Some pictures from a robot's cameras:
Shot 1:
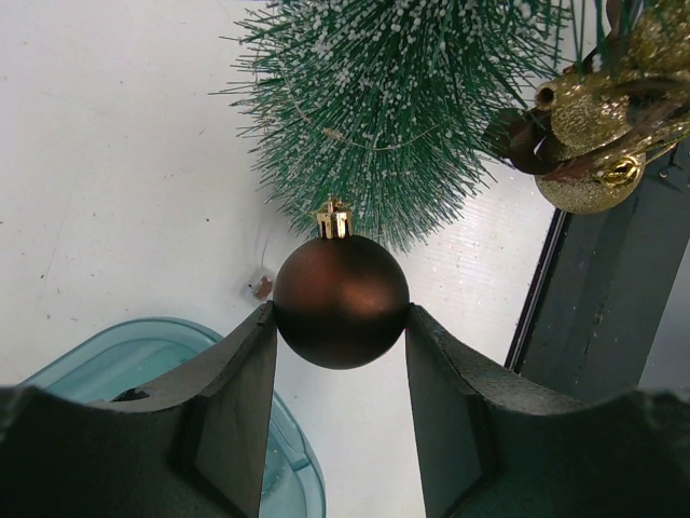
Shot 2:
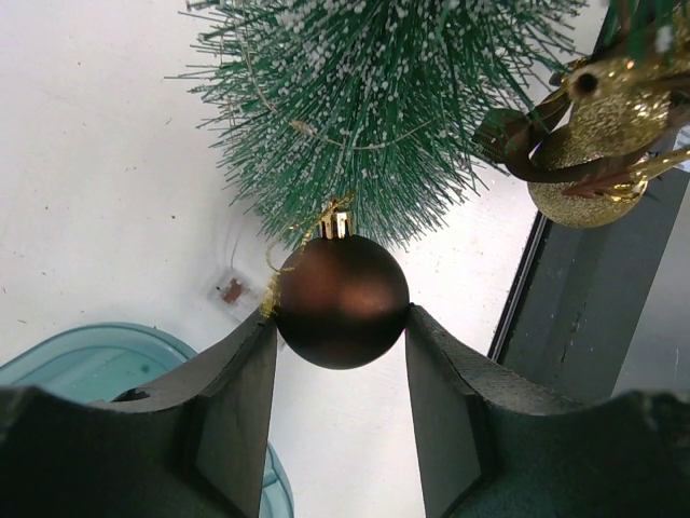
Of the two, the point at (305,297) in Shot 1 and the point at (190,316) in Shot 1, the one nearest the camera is the point at (305,297) in Shot 1.
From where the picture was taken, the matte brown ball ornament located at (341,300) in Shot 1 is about 12.9 cm away.
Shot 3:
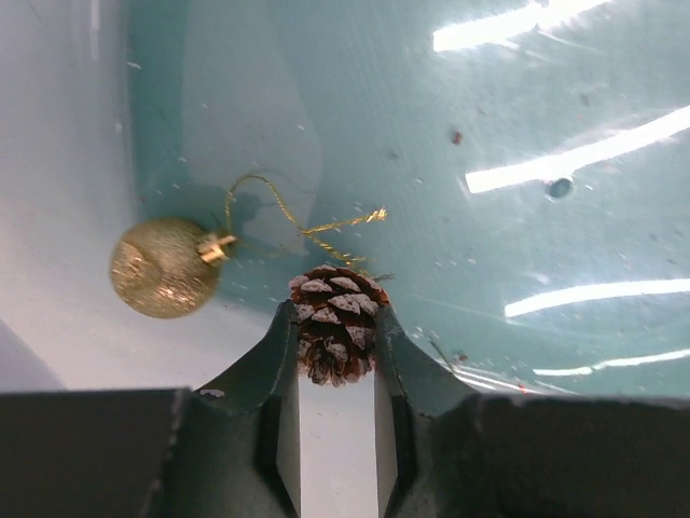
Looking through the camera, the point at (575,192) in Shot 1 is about 15.5 cm away.
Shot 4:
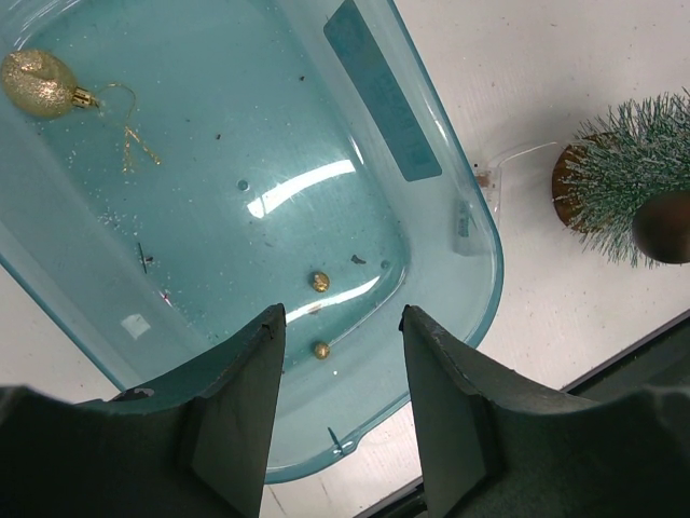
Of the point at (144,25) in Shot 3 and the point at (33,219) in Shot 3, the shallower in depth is the point at (144,25) in Shot 3.
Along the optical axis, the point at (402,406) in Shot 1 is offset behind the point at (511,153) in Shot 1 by 26.3 cm.
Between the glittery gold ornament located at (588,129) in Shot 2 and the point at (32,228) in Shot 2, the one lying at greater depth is the point at (32,228) in Shot 2.
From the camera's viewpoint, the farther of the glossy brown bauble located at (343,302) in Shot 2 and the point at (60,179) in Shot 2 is the point at (60,179) in Shot 2.
